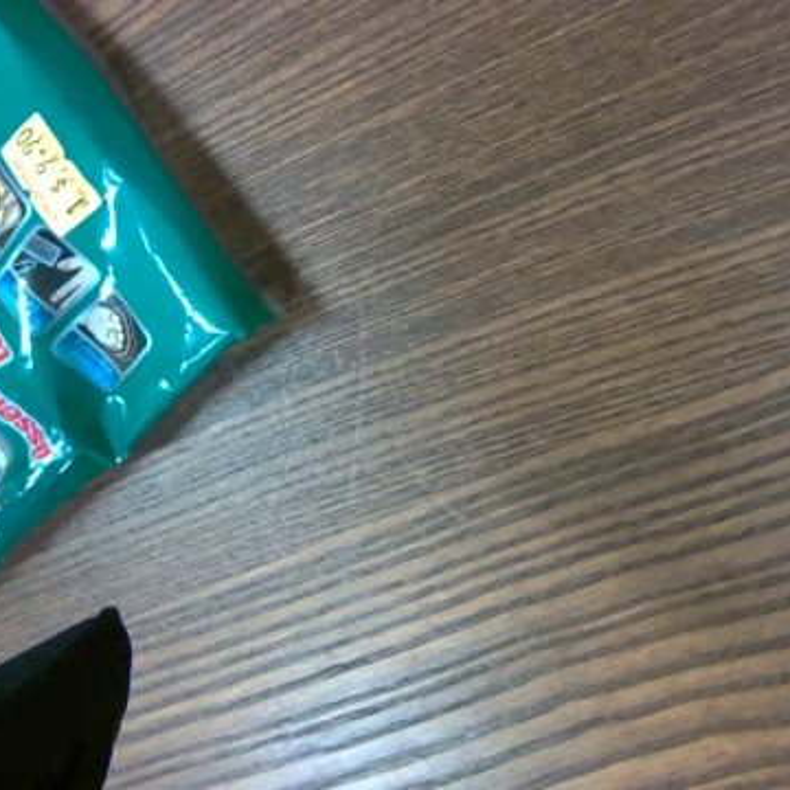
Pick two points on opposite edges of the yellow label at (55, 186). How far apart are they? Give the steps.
Physical span: about 2.2 cm
Opposite edges: (17, 133), (81, 221)
Apparent span = sqrt((81 - 17)^2 + (221 - 133)^2) = 109 px
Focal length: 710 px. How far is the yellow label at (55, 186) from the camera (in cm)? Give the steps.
Distance = focal length * physical span / apparent span = 710 * 2.2 / 109 = 14.3 cm
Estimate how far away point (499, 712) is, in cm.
16.3
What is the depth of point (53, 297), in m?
0.146
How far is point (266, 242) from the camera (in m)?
0.155
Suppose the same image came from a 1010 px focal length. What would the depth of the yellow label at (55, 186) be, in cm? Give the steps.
Distance = focal length * physical span / apparent span = 1010 * 2.2 / 109 = 20.4 cm
